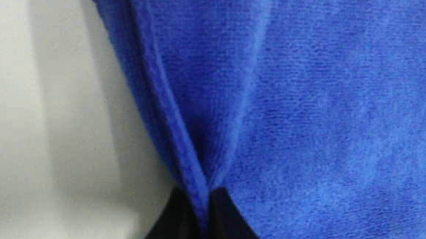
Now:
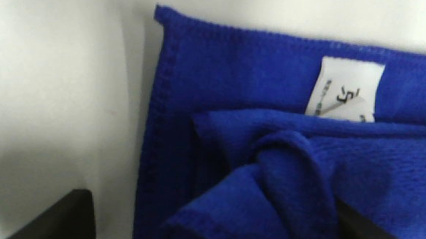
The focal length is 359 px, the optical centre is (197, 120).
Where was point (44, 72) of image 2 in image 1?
out of view
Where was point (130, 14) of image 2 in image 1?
out of view
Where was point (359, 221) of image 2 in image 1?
on the gripper
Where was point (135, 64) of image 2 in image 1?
out of view
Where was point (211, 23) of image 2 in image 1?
out of view
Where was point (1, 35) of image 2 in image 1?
out of view
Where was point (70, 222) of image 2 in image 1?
on the gripper
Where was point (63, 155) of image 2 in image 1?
out of view
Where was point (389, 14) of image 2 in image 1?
out of view
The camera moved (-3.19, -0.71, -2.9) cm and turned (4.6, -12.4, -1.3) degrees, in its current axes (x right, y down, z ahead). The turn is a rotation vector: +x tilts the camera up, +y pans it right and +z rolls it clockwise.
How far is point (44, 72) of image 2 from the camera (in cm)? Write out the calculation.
Match in image 1: out of view, so can't triangulate
Depth ≈ 11.3 cm
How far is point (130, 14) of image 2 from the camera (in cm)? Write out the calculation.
Match in image 1: out of view, so can't triangulate
Depth ≈ 11.5 cm
